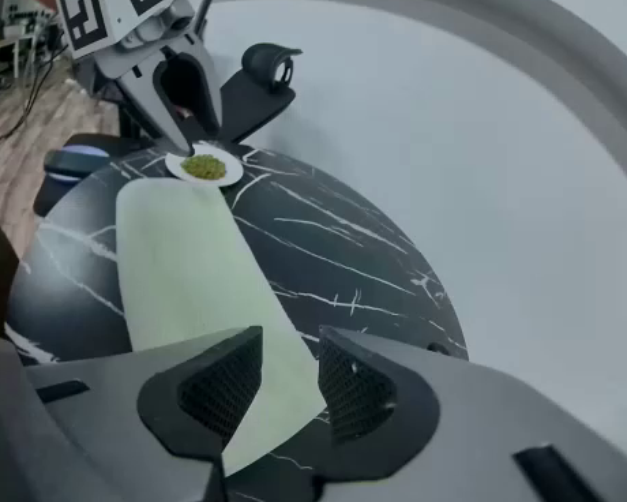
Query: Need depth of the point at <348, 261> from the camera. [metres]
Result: The camera is 0.384 metres from the point at <348, 261>.
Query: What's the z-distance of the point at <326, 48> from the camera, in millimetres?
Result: Roughly 640 millimetres.
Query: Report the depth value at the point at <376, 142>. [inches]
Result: Roughly 26.3 inches.
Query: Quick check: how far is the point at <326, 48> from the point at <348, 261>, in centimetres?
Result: About 90.7 centimetres.
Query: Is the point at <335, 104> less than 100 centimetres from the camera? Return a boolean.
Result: True
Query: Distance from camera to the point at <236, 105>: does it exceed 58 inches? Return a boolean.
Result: False
